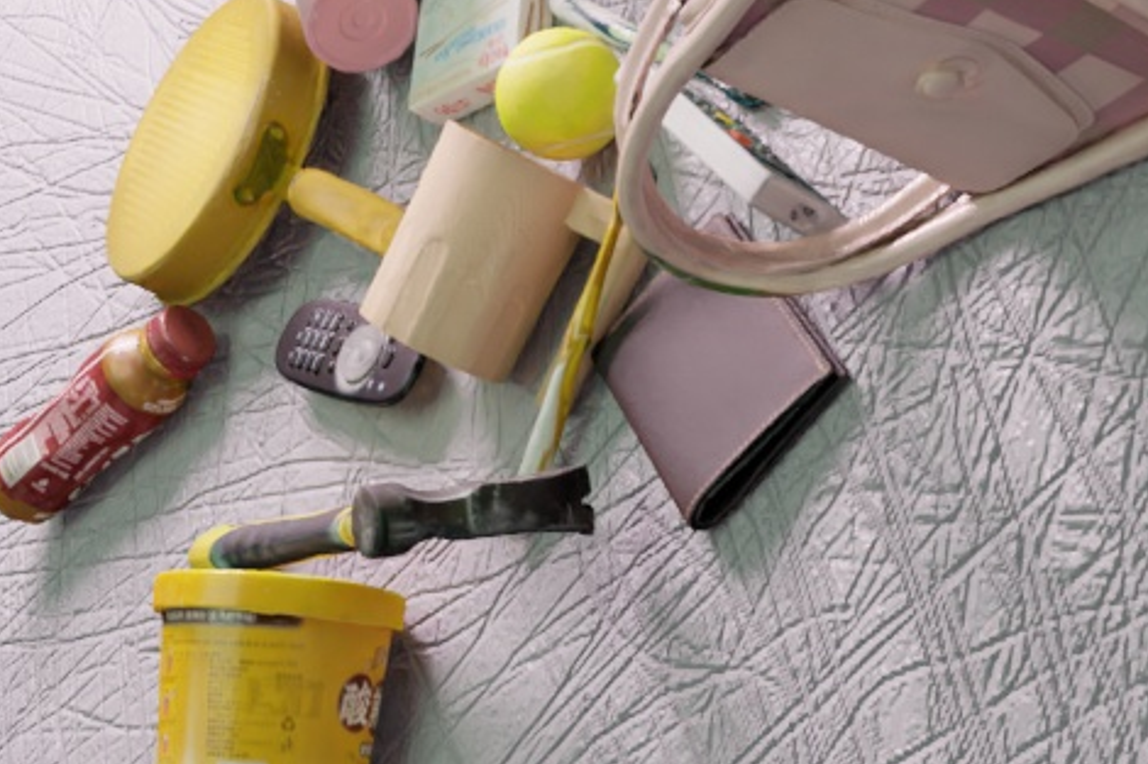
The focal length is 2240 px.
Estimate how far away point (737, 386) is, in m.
0.968
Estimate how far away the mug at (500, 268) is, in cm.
107.1
